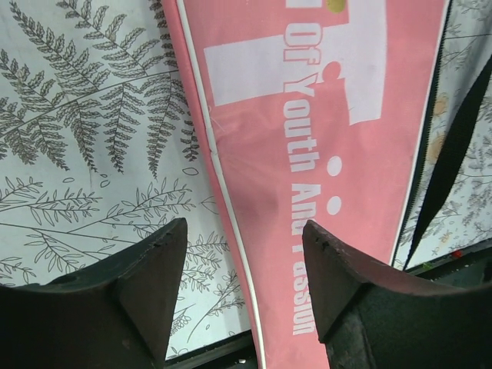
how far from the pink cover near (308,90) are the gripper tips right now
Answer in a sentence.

The distance from the fingertips to the pink cover near (308,90) is 3.2 inches.

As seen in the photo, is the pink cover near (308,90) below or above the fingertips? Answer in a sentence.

In the photo, the pink cover near (308,90) is above the fingertips.

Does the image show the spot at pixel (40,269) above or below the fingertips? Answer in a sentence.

The spot at pixel (40,269) appears below the fingertips in the image.

